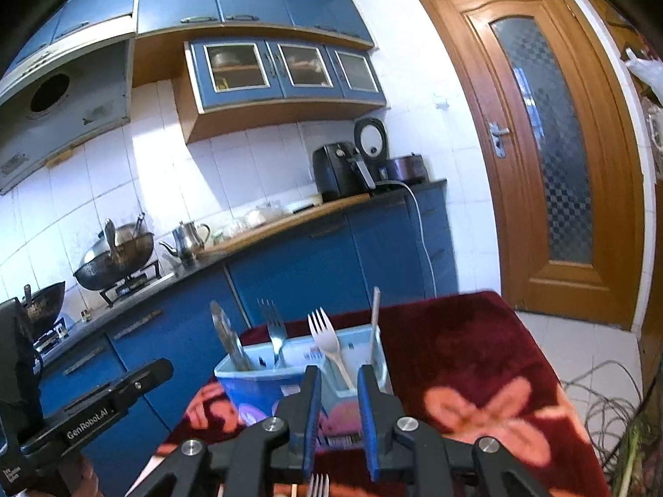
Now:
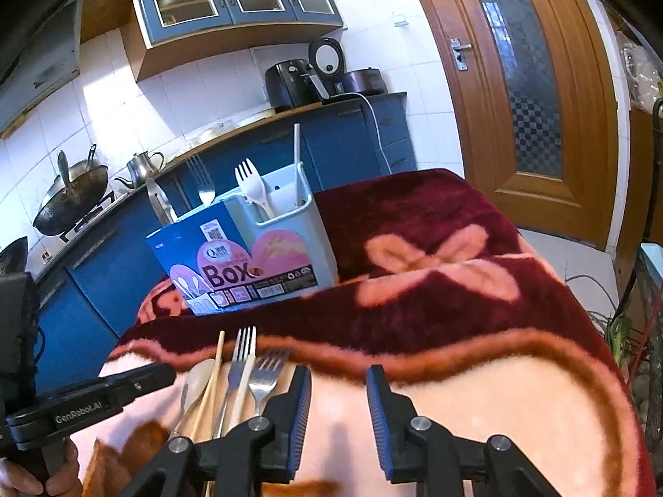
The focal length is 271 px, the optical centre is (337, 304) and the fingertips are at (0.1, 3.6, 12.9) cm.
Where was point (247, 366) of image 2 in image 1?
out of view
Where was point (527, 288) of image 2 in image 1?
[556, 452]
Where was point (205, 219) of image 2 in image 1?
[285, 384]
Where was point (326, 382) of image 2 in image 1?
out of view
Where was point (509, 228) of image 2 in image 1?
[550, 379]
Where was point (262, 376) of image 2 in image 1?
out of view
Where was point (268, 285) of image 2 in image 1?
[338, 436]
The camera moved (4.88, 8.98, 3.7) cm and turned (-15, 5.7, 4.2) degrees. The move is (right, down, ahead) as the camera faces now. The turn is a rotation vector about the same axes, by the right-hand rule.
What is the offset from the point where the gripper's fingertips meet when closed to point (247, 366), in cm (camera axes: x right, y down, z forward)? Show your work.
Match in image 1: out of view, so can't triangulate
Estimated depth ≈ 20.4 cm
Right of the camera ≈ -7.2 cm
Down from the camera ≈ 5.0 cm
From the fingertips = (right, down, depth) - fingertips = (-7.2, 5.0, 20.4) - (0.1, 3.6, 12.9) = (-7.3, 1.4, 7.5) cm
Would closing now pinch that exact spot? no
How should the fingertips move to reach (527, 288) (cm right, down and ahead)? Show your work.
Match in image 1: (556, 452)
Lens distortion: too large to triangulate
Estimated depth ≈ 17.8 cm
Right of the camera ≈ 15.3 cm
Down from the camera ≈ -1.3 cm
From the fingertips = (right, down, depth) - fingertips = (15.3, -1.3, 17.8) - (0.1, 3.6, 12.9) = (15.2, -4.9, 4.9) cm
Would closing now pinch that exact spot? no
